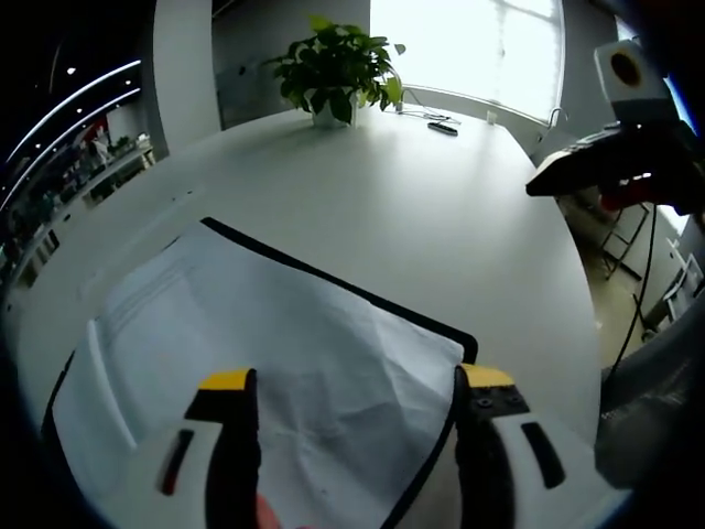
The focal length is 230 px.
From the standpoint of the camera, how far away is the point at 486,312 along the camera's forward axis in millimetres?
158

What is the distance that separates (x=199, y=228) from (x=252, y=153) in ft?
0.962

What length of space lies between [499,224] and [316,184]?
0.804ft

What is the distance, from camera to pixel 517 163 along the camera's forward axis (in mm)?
463

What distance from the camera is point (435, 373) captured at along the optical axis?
0.112 meters

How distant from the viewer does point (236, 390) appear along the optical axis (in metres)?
0.076

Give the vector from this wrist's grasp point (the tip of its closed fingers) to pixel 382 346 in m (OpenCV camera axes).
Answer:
(0.012, -0.013, 0.008)

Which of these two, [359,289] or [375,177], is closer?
[359,289]

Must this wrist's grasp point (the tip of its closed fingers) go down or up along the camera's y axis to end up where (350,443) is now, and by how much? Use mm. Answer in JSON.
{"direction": "down", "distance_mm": 28}

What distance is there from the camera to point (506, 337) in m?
0.140

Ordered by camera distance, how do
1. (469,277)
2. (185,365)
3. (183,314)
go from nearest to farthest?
(185,365) → (183,314) → (469,277)

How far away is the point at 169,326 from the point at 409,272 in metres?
0.200

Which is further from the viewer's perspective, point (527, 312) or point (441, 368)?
point (527, 312)

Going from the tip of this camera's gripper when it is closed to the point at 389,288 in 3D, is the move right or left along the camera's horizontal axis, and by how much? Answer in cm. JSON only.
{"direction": "right", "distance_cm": 2.2}

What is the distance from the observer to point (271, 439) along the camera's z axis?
88mm

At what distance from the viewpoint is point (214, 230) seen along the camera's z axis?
0.229 m

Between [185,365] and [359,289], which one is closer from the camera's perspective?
[185,365]

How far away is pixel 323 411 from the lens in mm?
100

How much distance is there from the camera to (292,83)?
0.481 meters

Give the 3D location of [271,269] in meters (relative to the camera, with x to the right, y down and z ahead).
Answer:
(-0.068, 0.004, 0.178)

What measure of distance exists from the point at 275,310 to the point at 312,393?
63mm

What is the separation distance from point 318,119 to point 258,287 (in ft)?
1.916

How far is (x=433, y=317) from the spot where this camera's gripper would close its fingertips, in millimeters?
69

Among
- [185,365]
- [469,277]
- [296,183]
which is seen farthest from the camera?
[296,183]

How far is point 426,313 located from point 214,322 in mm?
152

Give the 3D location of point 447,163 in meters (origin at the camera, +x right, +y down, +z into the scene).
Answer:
(0.174, -0.191, 0.386)

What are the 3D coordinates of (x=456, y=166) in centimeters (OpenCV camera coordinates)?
(18.8, -18.1, 37.7)
